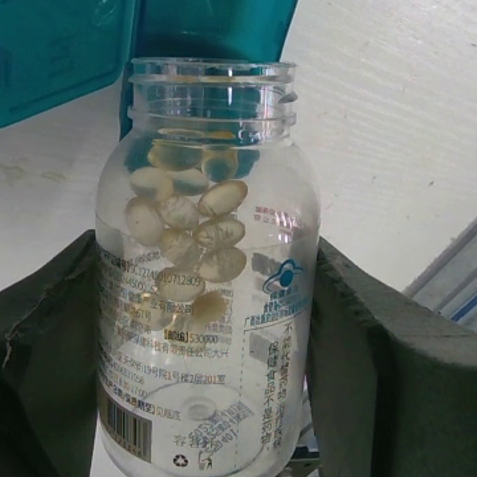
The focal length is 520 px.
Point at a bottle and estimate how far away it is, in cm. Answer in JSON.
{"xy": [210, 203], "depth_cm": 9.7}
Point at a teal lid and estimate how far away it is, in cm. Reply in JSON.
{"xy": [53, 37], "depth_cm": 10.3}
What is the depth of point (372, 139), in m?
0.194
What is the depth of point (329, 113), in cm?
18.0
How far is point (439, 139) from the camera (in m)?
0.200
